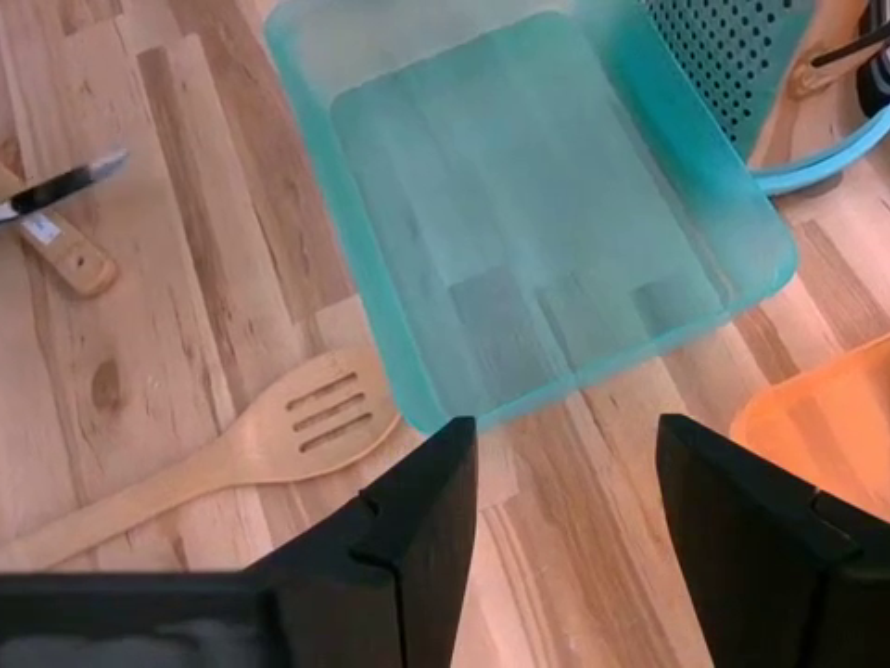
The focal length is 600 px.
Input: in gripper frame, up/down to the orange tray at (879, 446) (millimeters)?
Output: down by 101 mm
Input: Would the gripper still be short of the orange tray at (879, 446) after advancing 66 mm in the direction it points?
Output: yep
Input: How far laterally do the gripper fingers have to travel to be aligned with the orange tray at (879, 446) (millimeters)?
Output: right by 168 mm
